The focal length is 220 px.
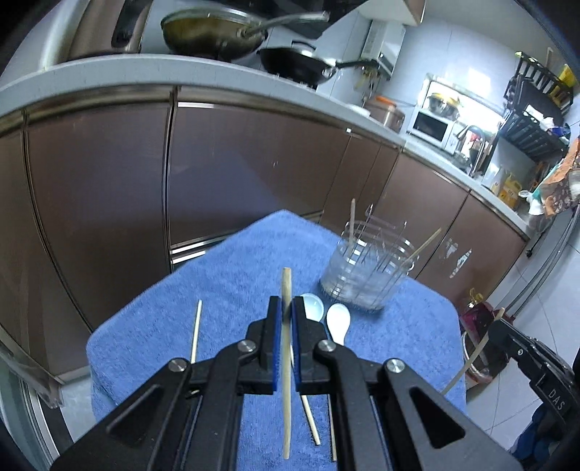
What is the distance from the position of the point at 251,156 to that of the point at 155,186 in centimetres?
21.2

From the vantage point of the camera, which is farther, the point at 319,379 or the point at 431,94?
the point at 431,94

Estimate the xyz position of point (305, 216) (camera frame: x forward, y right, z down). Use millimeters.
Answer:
(759, 63, -93)

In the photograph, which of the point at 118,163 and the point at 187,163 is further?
the point at 187,163

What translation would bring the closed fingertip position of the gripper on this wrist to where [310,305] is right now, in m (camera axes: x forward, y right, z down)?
(0.222, 0.039, 0.066)

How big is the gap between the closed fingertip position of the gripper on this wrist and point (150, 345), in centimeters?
23.2

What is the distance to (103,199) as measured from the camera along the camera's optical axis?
10.68 inches

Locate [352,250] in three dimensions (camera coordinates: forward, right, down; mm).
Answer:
(348, 105, 11)

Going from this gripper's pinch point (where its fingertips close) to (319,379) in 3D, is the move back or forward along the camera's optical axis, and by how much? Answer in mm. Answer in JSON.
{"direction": "back", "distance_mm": 62}

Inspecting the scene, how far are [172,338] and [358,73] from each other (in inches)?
70.35

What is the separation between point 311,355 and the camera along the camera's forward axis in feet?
0.258

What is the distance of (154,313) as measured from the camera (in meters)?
0.274

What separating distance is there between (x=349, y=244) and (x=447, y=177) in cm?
97.5

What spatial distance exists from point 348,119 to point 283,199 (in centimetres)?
31.8

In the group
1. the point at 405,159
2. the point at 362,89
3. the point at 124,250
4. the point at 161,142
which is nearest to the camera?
the point at 161,142

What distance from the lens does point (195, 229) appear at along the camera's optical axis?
0.465m

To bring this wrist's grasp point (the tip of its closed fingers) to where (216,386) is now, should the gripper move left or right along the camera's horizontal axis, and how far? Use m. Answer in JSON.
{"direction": "left", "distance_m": 0.023}

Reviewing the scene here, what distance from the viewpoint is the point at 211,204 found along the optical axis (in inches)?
17.99

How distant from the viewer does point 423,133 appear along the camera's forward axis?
1302 mm

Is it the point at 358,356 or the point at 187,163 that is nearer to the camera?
the point at 358,356

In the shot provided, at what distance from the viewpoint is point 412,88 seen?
1232 millimetres

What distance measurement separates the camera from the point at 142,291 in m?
0.436

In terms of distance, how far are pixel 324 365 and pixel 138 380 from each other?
258mm

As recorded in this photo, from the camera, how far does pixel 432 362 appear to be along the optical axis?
0.318 meters

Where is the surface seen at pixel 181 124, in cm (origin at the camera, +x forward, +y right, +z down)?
(30.1, -17.6, -19.9)

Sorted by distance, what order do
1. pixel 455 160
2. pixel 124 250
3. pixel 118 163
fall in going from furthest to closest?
pixel 455 160 > pixel 124 250 > pixel 118 163

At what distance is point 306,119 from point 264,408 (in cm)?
57.8
